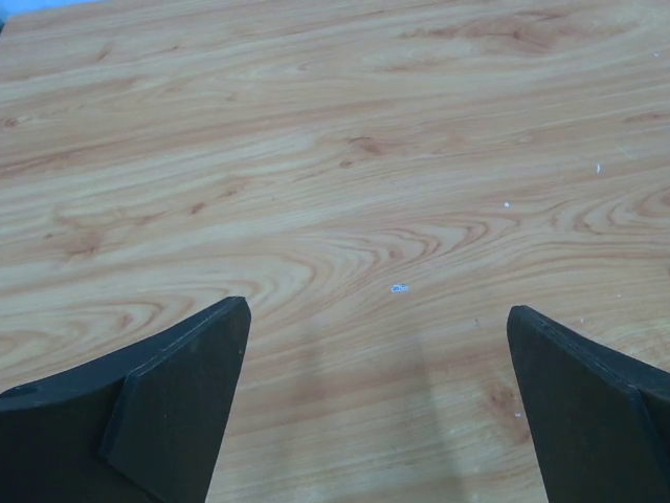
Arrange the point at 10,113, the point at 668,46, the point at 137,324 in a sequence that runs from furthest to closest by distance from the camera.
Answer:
1. the point at 10,113
2. the point at 668,46
3. the point at 137,324

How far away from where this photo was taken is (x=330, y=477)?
0.20 m

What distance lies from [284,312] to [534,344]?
0.15m

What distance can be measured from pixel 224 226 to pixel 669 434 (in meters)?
0.25

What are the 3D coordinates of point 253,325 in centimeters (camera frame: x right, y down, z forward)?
(-4.1, 3.8, 24.0)

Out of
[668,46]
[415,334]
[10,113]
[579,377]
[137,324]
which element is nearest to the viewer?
[579,377]

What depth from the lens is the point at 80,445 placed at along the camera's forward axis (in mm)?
71

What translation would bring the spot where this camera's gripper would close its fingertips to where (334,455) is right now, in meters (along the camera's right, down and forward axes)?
(-0.014, 0.070, 0.051)

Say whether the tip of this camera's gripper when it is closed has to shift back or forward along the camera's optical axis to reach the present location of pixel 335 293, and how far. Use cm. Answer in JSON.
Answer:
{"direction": "forward", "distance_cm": 9.3}

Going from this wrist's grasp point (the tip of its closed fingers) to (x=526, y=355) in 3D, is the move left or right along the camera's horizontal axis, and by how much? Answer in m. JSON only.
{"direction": "right", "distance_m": 0.042}

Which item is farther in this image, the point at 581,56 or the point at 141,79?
the point at 141,79

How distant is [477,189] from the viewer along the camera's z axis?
0.26 m

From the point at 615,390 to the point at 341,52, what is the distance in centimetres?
33.0

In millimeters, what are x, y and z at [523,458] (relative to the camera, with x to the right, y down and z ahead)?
(82, 89, 186)

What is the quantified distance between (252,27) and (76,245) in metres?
0.23

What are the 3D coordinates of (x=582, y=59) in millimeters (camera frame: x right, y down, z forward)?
(181, -141, 313)

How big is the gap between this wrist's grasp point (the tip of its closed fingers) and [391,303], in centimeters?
8.8

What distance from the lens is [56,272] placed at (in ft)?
0.91

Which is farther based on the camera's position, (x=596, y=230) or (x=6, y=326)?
(x=6, y=326)

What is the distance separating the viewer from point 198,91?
348 mm

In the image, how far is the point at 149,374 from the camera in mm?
90

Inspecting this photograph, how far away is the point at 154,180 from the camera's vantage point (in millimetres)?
305

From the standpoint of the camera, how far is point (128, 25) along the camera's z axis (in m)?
0.41

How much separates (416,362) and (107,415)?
0.526 feet

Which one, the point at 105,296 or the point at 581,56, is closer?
the point at 105,296

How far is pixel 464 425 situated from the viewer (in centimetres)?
19.7

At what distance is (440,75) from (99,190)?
0.803 ft
